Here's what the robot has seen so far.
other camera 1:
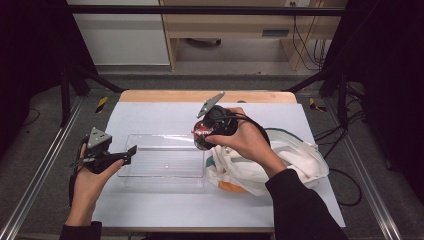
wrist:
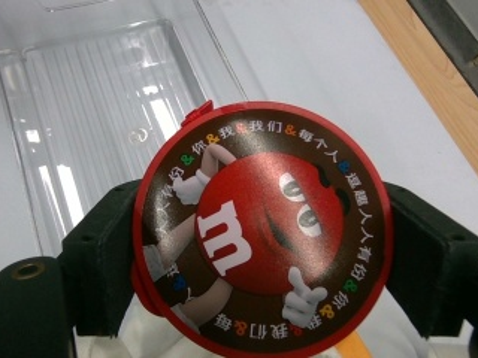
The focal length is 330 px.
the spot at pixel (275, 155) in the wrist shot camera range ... 8.4 centimetres.
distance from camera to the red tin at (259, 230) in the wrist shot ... 8.1 centimetres.
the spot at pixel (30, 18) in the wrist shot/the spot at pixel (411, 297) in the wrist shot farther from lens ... The spot at pixel (30, 18) in the wrist shot.
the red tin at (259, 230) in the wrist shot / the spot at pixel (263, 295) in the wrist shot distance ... 1.6 centimetres.
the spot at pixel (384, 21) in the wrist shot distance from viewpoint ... 42.8 centimetres.
